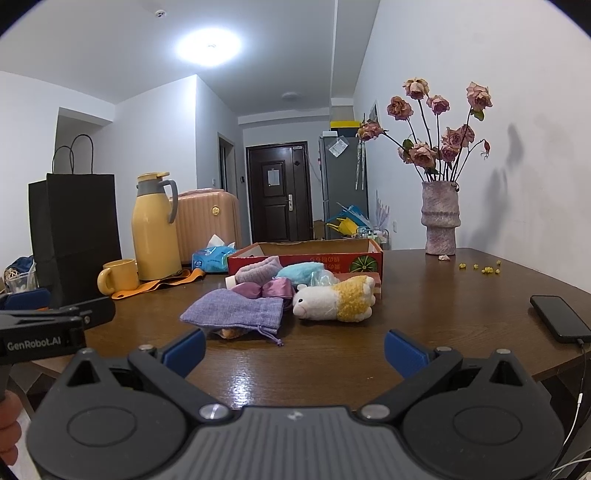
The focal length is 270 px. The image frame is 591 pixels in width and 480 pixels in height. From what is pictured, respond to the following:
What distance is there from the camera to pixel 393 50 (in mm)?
1394

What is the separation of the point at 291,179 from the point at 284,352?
4976mm

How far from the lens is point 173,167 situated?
2.890m

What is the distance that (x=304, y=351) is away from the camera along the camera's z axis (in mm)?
323

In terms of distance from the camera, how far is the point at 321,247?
768 millimetres

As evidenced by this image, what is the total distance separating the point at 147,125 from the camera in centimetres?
279.7

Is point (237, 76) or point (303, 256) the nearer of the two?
point (303, 256)

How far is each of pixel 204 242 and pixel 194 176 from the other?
243.0cm

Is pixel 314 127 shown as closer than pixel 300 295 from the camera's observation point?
No

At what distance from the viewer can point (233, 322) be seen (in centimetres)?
36.1

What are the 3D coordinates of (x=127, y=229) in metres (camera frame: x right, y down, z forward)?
(-2.198, -0.479, 3.078)

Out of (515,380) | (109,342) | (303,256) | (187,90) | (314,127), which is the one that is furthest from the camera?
(314,127)

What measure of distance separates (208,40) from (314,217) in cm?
363.4

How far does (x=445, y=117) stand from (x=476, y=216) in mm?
492

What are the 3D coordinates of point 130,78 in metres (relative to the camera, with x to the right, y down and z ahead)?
(-2.018, -2.277, 2.279)

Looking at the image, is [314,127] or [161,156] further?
[314,127]

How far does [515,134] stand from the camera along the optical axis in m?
0.543

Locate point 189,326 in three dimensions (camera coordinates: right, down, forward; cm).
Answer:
(-17.1, 9.6, 40.7)

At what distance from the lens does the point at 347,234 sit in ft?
9.931

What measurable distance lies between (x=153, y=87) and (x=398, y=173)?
3228 mm

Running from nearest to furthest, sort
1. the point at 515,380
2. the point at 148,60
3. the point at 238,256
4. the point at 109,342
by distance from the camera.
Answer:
the point at 515,380, the point at 109,342, the point at 238,256, the point at 148,60

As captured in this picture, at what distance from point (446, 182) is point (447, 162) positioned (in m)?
0.064

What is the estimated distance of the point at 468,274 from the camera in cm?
57.5
